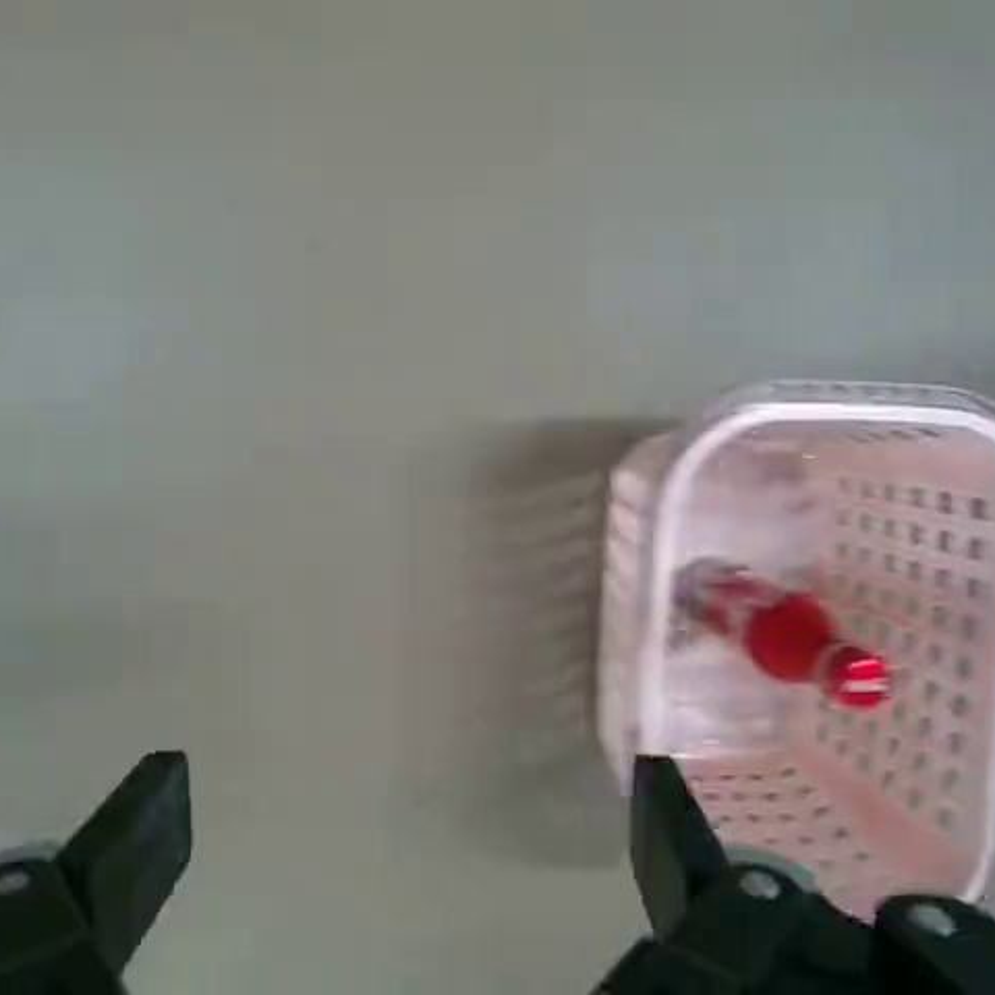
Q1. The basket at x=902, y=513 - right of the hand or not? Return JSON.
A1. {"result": true}

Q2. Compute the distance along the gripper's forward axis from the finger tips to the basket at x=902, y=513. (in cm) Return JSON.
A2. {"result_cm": 32.0}

